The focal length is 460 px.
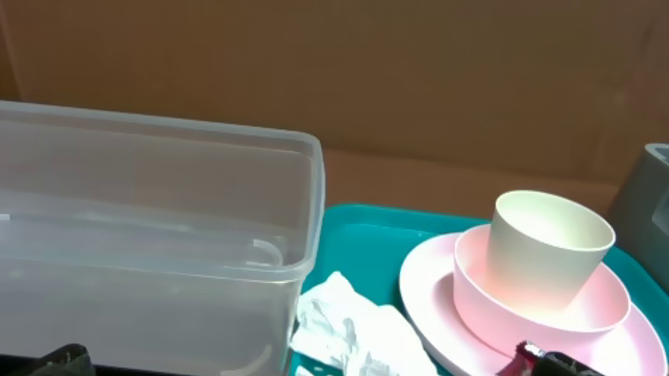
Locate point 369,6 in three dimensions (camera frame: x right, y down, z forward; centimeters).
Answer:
(4.0, -21.1, 54.4)

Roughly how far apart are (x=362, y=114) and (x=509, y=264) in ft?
1.112

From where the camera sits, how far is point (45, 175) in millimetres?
388

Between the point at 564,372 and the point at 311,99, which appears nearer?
the point at 564,372

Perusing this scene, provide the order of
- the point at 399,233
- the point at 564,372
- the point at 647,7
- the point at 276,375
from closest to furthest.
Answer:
1. the point at 564,372
2. the point at 276,375
3. the point at 399,233
4. the point at 647,7

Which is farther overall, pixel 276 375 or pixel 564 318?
pixel 564 318

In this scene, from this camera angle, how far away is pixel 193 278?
8.58 inches

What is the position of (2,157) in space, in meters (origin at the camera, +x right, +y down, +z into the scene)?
(-0.285, -0.027, 0.379)

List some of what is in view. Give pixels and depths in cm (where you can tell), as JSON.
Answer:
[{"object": "pink plate", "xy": [428, 304], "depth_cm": 34.6}, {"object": "bowl", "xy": [497, 316], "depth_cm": 29.7}, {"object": "clear tub", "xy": [88, 235]}, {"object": "red snack wrapper", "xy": [517, 371]}, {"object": "brown cardboard wall", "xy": [285, 51], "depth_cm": 57.5}, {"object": "cream cup", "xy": [551, 241]}]

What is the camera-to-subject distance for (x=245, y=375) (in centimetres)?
26.5

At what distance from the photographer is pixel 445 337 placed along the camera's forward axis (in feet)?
1.049

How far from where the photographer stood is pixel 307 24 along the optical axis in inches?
22.01

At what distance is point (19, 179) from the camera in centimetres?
39.1

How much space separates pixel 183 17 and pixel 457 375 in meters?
0.508

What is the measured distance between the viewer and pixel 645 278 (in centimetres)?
40.3

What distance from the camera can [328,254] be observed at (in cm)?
40.2

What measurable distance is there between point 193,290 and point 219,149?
0.530 feet

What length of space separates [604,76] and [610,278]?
326mm
